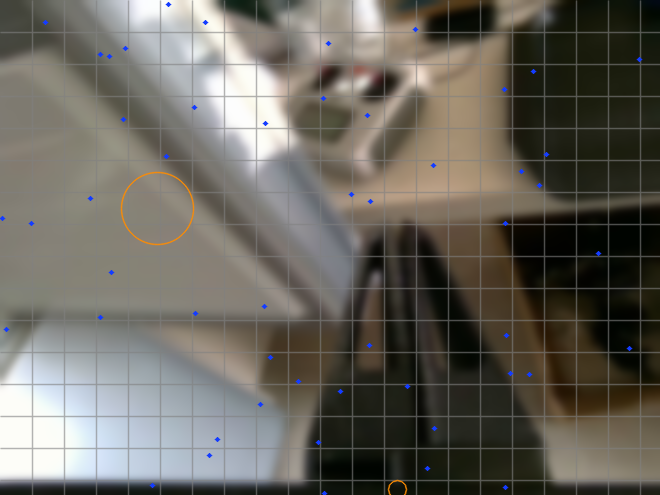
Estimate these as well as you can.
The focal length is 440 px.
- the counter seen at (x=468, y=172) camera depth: 0.452m
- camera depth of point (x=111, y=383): 0.830m
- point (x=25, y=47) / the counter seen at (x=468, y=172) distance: 0.370m
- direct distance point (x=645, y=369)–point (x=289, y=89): 1.028m
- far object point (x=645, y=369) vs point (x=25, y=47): Point (x=645, y=369)
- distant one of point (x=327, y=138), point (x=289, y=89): Point (x=289, y=89)
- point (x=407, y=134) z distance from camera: 0.527m
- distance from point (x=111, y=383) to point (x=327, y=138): 0.627m
